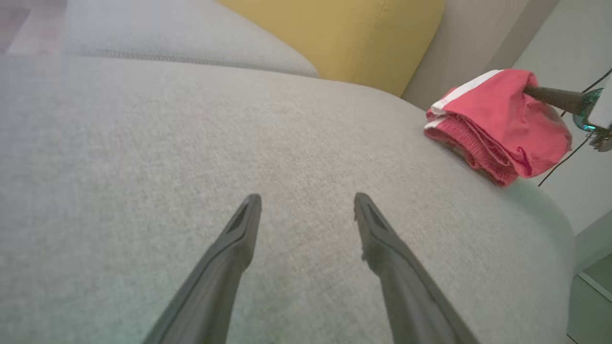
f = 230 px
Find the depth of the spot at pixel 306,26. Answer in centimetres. Approximately 72.8 cm
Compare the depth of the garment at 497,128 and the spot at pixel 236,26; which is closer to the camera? The garment at 497,128
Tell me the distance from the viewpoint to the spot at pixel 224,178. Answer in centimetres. Approximately 14.3 cm
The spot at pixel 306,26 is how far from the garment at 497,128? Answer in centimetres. Approximately 66.3 cm
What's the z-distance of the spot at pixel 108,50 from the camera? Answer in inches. Approximately 14.7 in
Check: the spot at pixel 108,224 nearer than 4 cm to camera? No
